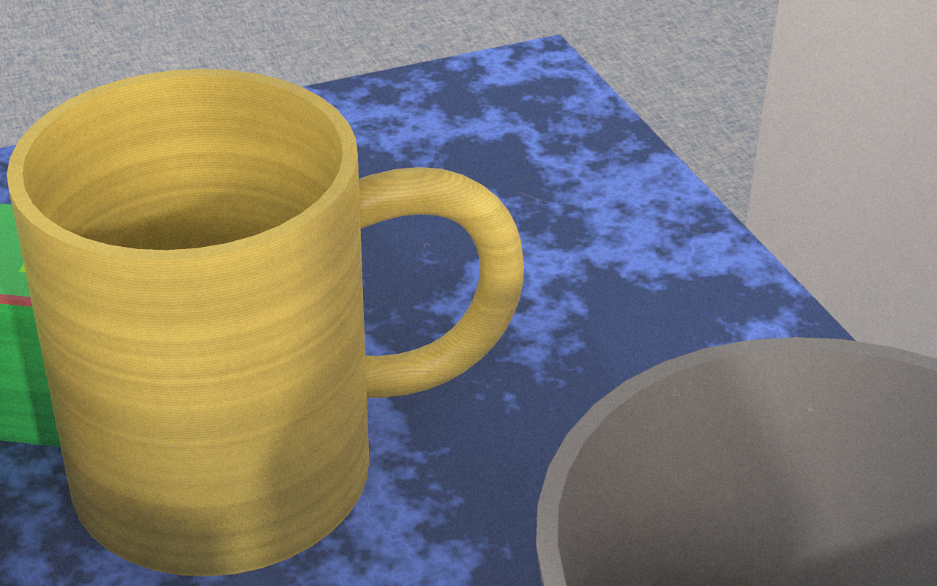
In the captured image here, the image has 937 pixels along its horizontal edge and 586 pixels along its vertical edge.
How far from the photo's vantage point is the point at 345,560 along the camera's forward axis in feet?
1.143

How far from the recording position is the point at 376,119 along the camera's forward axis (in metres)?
0.493

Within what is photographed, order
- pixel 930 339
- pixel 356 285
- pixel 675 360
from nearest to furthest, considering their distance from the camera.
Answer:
pixel 675 360
pixel 356 285
pixel 930 339

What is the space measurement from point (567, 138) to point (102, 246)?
218 millimetres

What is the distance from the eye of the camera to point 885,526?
26.7cm

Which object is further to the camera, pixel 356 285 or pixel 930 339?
pixel 930 339

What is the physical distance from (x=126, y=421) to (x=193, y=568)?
42 millimetres

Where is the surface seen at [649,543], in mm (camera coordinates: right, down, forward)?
(30, 41, 263)

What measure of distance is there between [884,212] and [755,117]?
547mm

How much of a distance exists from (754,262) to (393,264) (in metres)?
0.099

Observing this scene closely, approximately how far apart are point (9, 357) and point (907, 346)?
3.578 ft

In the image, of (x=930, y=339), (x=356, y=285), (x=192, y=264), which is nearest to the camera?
(x=192, y=264)

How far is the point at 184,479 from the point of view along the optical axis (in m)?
0.326

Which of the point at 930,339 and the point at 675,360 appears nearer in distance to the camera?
the point at 675,360

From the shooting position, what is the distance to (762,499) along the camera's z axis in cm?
26.9

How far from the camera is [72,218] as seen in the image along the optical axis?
345mm

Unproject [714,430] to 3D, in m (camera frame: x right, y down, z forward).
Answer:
(0.040, 0.022, 0.259)

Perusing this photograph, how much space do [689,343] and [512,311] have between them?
7.1 centimetres

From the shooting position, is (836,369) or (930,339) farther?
(930,339)

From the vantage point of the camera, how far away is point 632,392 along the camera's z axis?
24.5cm

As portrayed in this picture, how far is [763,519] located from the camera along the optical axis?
271 mm

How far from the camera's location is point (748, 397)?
0.257 m

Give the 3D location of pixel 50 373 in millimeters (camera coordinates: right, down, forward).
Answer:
(-87, 17, 330)
